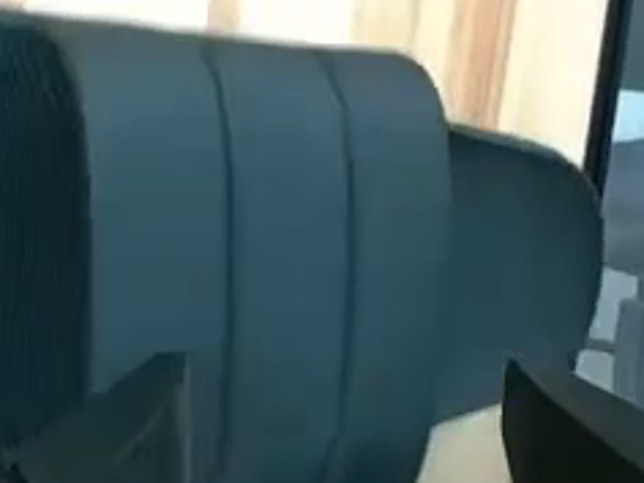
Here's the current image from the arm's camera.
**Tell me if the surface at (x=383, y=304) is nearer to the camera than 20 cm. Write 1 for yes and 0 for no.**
1

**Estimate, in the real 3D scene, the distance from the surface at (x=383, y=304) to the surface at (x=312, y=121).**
Approx. 3.4 cm

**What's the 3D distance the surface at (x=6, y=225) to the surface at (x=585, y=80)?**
Approx. 26.5 cm

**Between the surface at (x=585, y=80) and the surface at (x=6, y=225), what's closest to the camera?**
The surface at (x=6, y=225)

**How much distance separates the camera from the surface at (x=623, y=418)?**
Approx. 8.8 cm

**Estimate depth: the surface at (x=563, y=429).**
Approx. 8.9 cm

